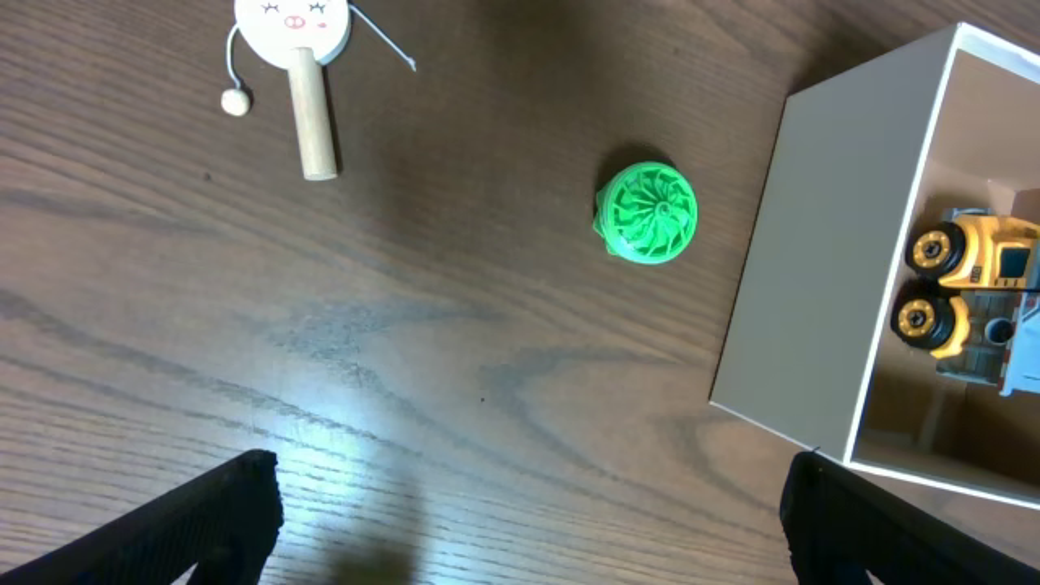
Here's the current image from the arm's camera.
<question>Not the length, the width: how wide is the green round toy? I need it in cm. Reply in plain English.</question>
<answer>5.0 cm wide.</answer>
